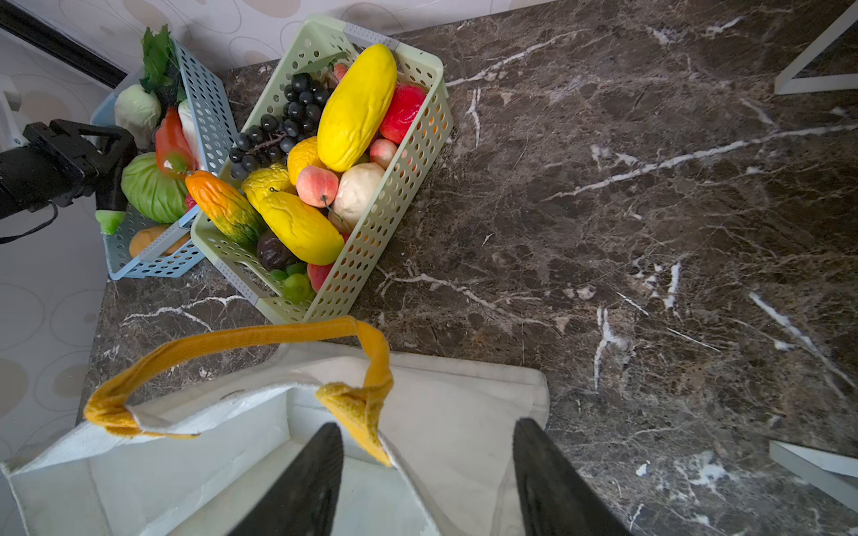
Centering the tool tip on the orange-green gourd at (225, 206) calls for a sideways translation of 22.5 cm to the left.
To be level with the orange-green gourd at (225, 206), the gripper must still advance 27.1 cm.
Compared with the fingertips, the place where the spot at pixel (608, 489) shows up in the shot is lower.
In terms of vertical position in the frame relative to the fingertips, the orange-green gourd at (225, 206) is further up.
